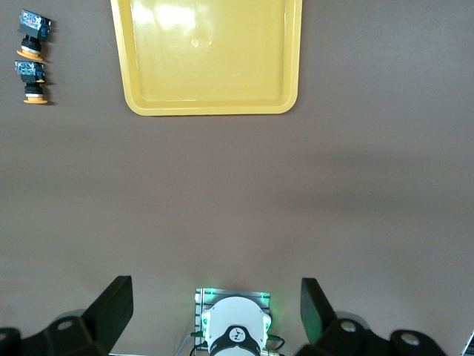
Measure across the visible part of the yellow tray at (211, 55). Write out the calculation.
Actual span ≈ 33.6 cm
Opposite edges: (119, 58), (299, 58)
Apparent span = 299 - 119 = 180 px
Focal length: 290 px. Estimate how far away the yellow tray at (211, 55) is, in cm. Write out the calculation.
Distance = focal length × actual span / apparent span = 290 × 33.6 / 180 = 54.1 cm
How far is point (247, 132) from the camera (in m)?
0.605
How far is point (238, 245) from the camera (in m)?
0.705
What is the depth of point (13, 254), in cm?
72.5
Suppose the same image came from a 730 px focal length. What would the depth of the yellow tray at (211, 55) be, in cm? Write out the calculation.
Distance = focal length × actual span / apparent span = 730 × 33.6 / 180 = 136.3 cm
